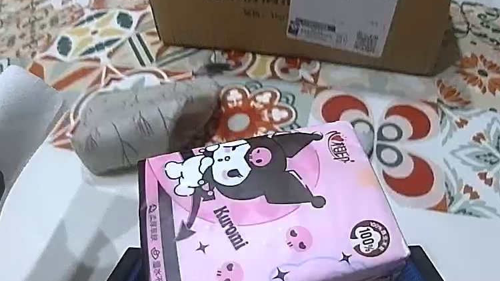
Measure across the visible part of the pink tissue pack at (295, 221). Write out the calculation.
Actual size ≈ 6.6 cm
Opposite edges: (143, 251), (387, 203)
Size in the image = √((387 - 143)² + (251 - 203)²) = 249 px
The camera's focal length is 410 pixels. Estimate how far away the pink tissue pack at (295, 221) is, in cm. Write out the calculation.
Distance from the camera = focal length × actual size / size in the image = 410 × 6.6 / 249 = 10.9 cm
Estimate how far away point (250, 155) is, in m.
0.12
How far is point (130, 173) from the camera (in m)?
0.25
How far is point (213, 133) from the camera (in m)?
0.27
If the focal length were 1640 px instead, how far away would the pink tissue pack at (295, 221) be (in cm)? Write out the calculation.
Distance from the camera = focal length × actual size / size in the image = 1640 × 6.6 / 249 = 43.5 cm
